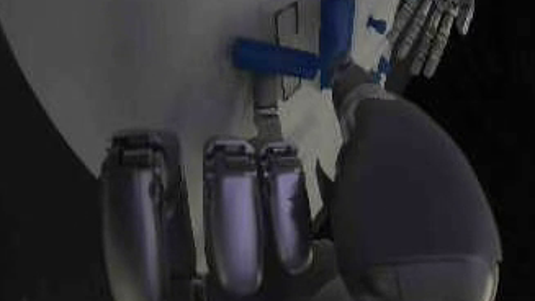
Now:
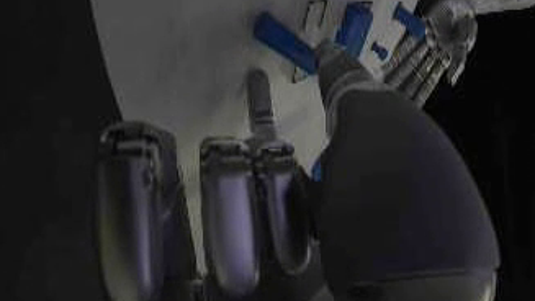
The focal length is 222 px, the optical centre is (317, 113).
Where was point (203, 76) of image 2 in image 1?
[187, 134]
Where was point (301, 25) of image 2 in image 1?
[276, 40]
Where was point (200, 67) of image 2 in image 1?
[181, 129]
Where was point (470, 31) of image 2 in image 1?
out of view
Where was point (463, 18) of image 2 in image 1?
out of view
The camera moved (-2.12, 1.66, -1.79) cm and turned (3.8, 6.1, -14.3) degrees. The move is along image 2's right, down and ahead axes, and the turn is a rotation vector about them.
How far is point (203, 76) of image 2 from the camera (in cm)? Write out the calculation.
In image 1: (187, 134)
Lens distortion: too large to triangulate
Estimated depth: about 13.5 cm
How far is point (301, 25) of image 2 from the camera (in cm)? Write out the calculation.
In image 1: (276, 40)
Lens distortion: too large to triangulate
Estimated depth: about 17.6 cm
